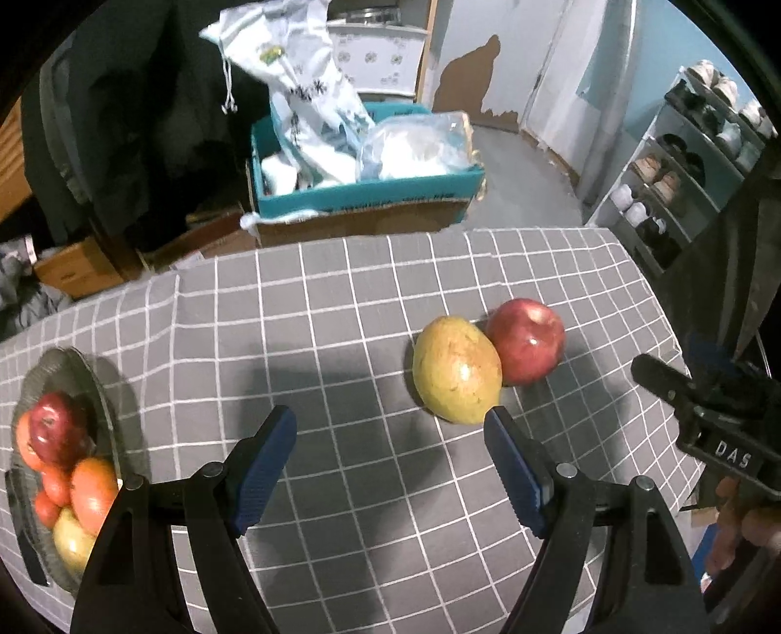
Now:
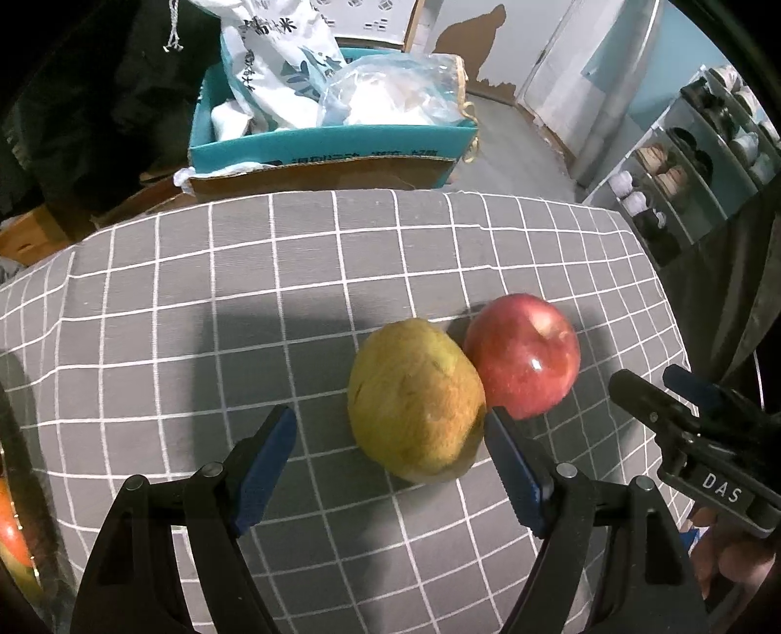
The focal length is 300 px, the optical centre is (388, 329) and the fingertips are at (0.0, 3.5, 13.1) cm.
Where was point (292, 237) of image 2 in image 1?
[359, 270]
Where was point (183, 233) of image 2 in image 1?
[278, 266]
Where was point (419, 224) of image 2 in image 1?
[446, 256]
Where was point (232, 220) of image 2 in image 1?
[311, 257]
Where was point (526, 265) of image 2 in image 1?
[528, 280]
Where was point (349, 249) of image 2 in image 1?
[400, 277]
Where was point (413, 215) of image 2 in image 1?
[441, 249]
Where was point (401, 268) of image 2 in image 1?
[438, 288]
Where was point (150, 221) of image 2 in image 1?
[250, 256]
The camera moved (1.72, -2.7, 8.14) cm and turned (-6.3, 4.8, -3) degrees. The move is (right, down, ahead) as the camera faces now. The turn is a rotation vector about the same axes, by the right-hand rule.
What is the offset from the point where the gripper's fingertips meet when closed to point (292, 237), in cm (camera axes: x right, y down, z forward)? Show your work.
Same point in image 1: (359, 270)
Lens distortion: too large to triangulate
Depth ~ 17.3 cm
Right of the camera ~ -5.9 cm
Down from the camera ~ -5.7 cm
From the fingertips = (right, down, depth) - fingertips = (-5.9, -5.7, 17.3) - (0.0, 3.5, 13.1) = (-5.9, -9.2, 4.2) cm
Between the fingers? no
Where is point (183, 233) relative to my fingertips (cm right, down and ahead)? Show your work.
Same point in image 1: (278, 266)
Lens distortion: too large to triangulate
Depth ~ 15.2 cm
Right of the camera ~ -13.1 cm
Down from the camera ~ -6.1 cm
From the fingertips = (right, down, depth) - fingertips = (-13.1, -6.1, 15.2) - (0.0, 3.5, 13.1) = (-13.1, -9.6, 2.1) cm
Between the fingers? no
